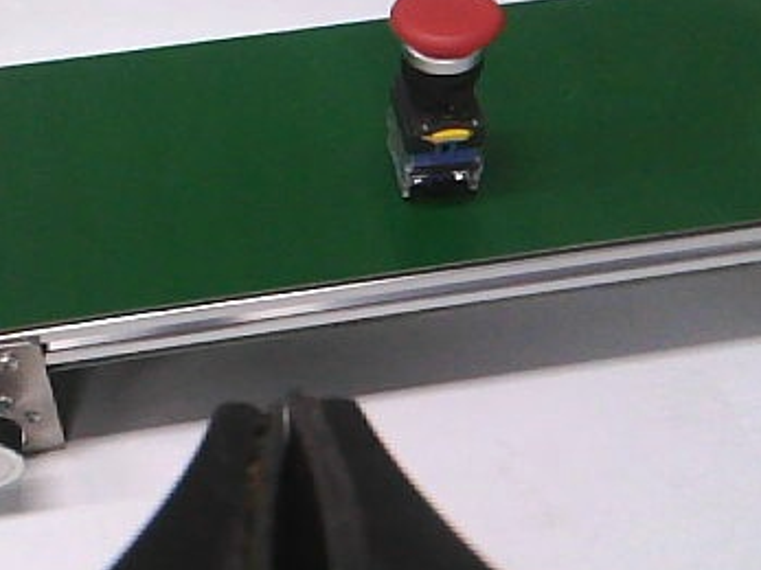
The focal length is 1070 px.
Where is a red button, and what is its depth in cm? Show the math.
Position in the image: (446, 20)
Edge pixels: (391, 19), (503, 19)
Apparent size = 503 - 391 = 112 px
Real size: about 3.7 cm
Depth = focal length * real size / apparent size = 1070 * 3.7 / 112 = 35.3 cm
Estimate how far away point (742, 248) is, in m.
0.40
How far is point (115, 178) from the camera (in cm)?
42.1
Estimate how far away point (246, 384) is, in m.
0.43
